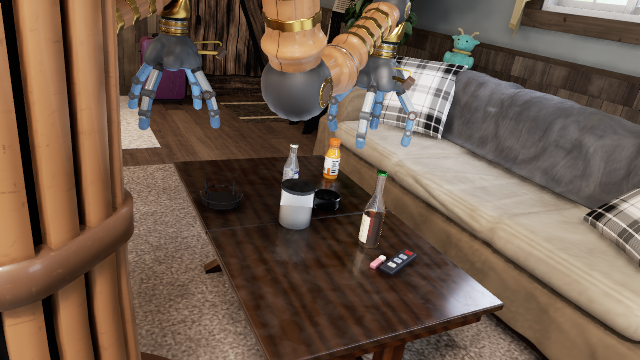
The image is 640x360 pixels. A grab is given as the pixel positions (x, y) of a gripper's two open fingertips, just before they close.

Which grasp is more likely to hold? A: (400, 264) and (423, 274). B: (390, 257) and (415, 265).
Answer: B

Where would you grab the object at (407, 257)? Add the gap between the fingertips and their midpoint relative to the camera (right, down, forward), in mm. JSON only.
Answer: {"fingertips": [[387, 258], [409, 270]], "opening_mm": 72, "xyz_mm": [214, 230, 1236]}

